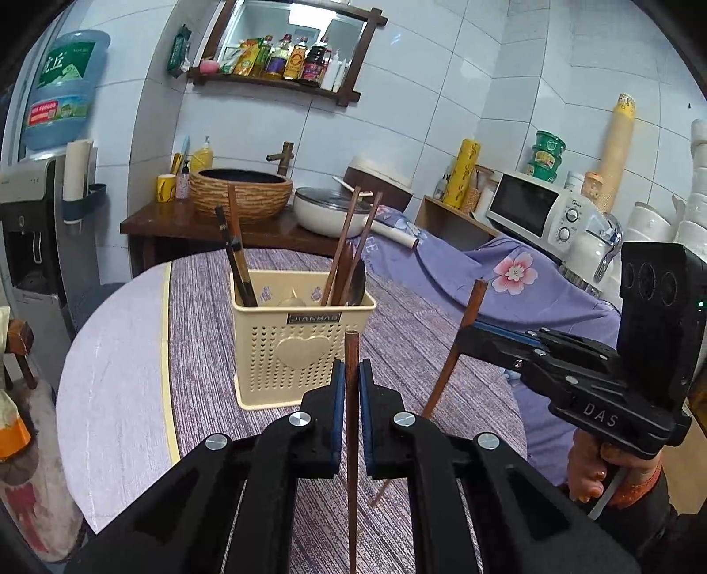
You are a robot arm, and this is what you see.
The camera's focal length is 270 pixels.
What depth would a depth sensor at the camera report for the purple striped cloth at (211, 353)? Answer in centimeters. Tell me briefly.
Somewhere near 34.2 cm.
Find the distance between the white pan at (328, 214) and the camera. Answer in centimeters. Tell me briefly.
That's 81.9 cm.
Depth-wise, the microwave at (544, 212) or the cream perforated utensil holder at (302, 349): which comes first? Tell me briefly.
That would be the cream perforated utensil holder.
How far is pixel (403, 216) from me, looking through this camera? Answer in centimeters. Tell me briefly.
98.6 cm or so.
Please identify which of pixel (509, 197) and pixel (330, 410) is nearest the camera. Tell me briefly.
Pixel (330, 410) is nearer.
Depth-wise, which is further back, pixel (521, 112) or pixel (574, 270)? Tell me briefly.
pixel (521, 112)
